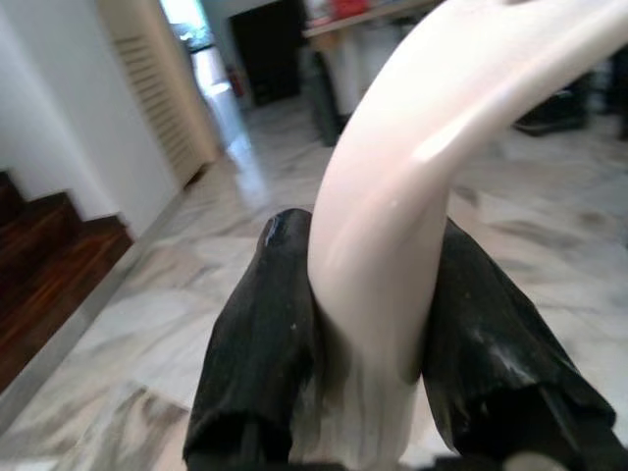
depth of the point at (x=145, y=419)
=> ~1021 mm.
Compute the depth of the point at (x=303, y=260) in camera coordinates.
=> ~67 mm.
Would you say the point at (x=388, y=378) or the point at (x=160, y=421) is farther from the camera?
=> The point at (x=160, y=421).
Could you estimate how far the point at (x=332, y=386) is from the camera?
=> ~69 mm.
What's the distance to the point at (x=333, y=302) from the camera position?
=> ~61 mm.
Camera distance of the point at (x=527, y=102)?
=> ~65 mm.
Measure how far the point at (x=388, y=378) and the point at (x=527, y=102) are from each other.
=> ~52 mm.
